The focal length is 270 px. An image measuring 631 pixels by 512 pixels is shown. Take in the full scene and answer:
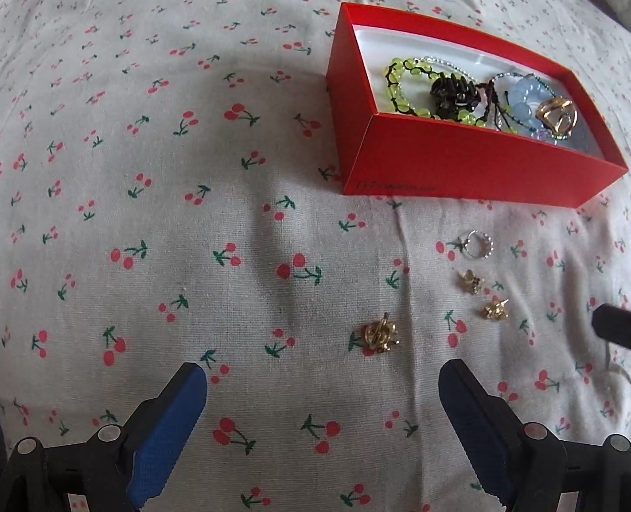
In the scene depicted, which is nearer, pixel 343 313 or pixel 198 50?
pixel 343 313

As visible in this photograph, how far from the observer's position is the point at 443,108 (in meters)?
0.136

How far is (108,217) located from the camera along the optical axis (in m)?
0.139

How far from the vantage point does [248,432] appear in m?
0.117

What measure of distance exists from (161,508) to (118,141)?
187 mm

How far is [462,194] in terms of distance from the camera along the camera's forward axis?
0.163m

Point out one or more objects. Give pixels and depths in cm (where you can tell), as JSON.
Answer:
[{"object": "gold ring", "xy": [379, 334]}, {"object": "red box", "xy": [457, 167], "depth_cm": 13.9}]

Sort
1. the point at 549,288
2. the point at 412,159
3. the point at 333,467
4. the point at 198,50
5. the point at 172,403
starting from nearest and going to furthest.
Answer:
the point at 172,403, the point at 333,467, the point at 412,159, the point at 549,288, the point at 198,50

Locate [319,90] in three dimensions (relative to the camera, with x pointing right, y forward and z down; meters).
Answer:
(0.002, 0.179, -0.100)

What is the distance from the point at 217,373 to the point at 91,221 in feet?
0.328

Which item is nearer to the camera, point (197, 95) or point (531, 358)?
point (531, 358)

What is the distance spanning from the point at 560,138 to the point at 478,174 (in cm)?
7.0

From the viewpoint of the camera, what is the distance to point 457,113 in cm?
13.4

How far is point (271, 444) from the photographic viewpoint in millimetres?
115

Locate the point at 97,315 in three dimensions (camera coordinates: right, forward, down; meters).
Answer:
(-0.101, 0.124, 0.026)

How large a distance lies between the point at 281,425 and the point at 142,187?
0.424ft

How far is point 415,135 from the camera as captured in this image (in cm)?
11.8

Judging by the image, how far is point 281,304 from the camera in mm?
137
